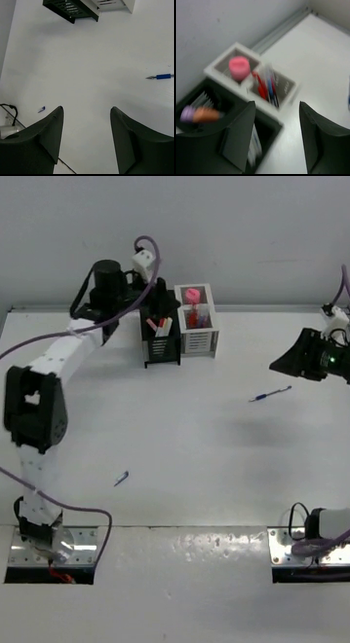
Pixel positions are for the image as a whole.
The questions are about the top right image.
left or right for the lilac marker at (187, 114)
left
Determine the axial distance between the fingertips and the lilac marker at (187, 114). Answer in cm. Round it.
5
